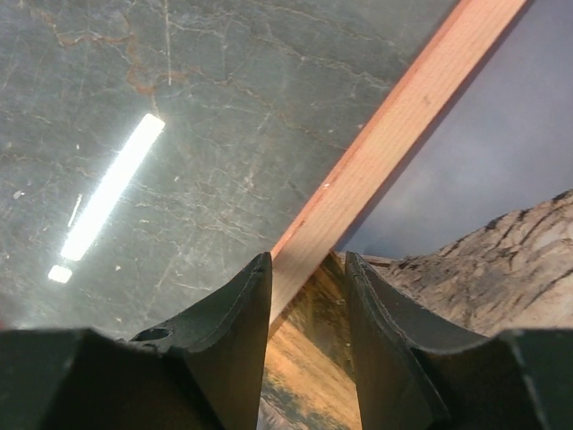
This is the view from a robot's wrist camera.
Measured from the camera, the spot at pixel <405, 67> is 15.9 centimeters away.
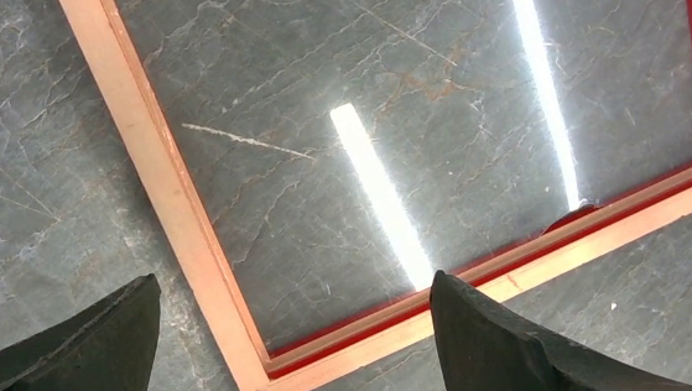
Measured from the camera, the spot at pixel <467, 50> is 29.1 centimeters away.
